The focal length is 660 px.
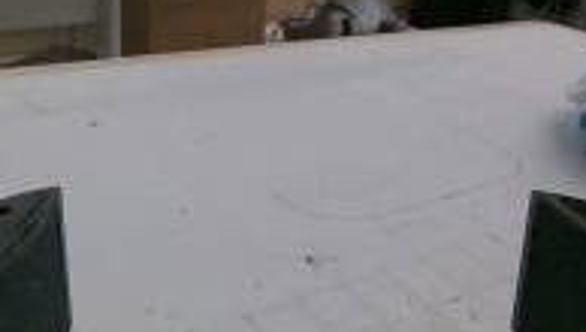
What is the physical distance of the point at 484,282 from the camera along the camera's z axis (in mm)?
244

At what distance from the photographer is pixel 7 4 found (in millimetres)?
1756

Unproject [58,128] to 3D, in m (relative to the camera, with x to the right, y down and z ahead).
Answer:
(-0.121, -0.020, 0.330)

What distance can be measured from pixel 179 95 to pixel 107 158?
0.327ft

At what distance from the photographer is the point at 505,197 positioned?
310mm

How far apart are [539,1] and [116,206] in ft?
11.156

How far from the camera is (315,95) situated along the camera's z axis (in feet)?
1.368

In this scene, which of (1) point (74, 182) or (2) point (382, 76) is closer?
(1) point (74, 182)

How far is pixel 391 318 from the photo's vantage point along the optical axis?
0.715 feet

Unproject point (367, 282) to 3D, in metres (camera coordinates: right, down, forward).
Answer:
(0.026, 0.042, 0.236)

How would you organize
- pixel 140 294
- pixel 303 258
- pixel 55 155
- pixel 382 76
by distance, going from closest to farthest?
pixel 140 294
pixel 303 258
pixel 55 155
pixel 382 76

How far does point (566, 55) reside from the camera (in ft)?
1.880

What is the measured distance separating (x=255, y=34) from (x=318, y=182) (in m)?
2.243

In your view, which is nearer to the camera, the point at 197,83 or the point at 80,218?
the point at 80,218

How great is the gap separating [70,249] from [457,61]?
375 mm

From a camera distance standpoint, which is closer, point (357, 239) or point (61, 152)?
point (357, 239)

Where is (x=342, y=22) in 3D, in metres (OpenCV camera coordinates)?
(0.176, -0.532, 2.505)

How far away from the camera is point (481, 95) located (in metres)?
0.451

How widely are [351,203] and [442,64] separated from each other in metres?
0.253

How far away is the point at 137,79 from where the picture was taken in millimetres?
411

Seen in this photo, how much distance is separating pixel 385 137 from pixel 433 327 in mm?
164

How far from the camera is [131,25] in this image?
2.320 metres

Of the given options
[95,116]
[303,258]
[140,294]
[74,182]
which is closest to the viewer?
[140,294]
